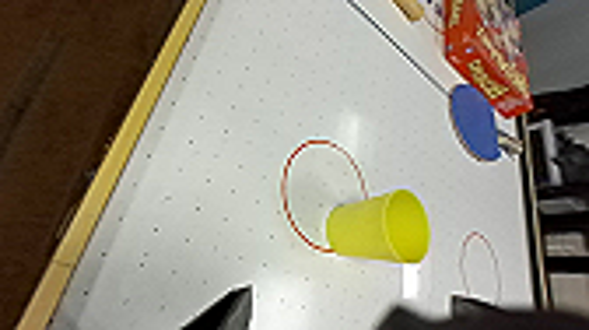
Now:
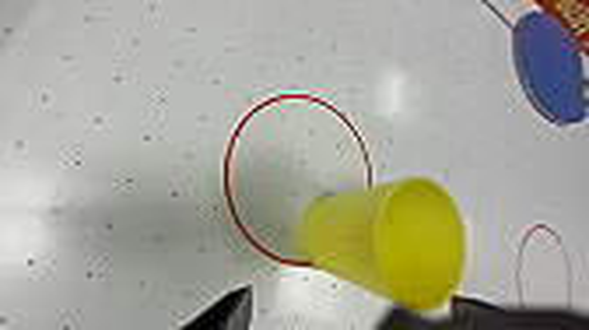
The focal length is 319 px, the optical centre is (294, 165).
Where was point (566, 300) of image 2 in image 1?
[496, 288]
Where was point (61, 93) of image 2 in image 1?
[198, 139]
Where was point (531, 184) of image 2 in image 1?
[466, 203]
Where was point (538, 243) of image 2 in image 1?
[474, 246]
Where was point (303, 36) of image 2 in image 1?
[321, 103]
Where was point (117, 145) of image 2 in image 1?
[227, 171]
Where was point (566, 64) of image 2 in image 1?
[484, 120]
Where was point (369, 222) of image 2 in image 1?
[379, 214]
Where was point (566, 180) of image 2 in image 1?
[490, 202]
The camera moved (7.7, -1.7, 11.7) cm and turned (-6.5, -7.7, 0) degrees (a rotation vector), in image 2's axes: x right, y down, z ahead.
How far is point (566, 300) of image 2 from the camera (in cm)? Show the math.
Match in image 1: (496, 288)
Lens distortion: small
Corrected for the turn = (496, 288) rotated by (6.5, 7.7, 0) degrees = (552, 258)
Disparity in y = 258 - 300 = -42 px
Pixels from centre = 258 - 165 = 93 px
Depth = (focal length · move down - pixels from centre · move ahead) / disparity = (319 · (-1.7) - 93 · 11.7) / (-42) = (-542.3 - 1088.1) / (-42) = -1630.4 / (-42) = 38.8 cm
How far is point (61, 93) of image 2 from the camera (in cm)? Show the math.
Match in image 1: (198, 139)
Lens distortion: small
Corrected for the turn = (198, 139) rotated by (6.5, 7.7, 0) degrees = (242, 103)
Disparity in x = 242 - 61 = 181 px
Pixels from centre = 242 - 294 = -52 px
Depth = (focal length · move right - pixels from centre · move ahead) / disparity = (319 · 7.7 - (-52) · 11.7) / 181 = (2456.3 - (-608.4)) / 181 = 3064.7 / 181 = 16.9 cm
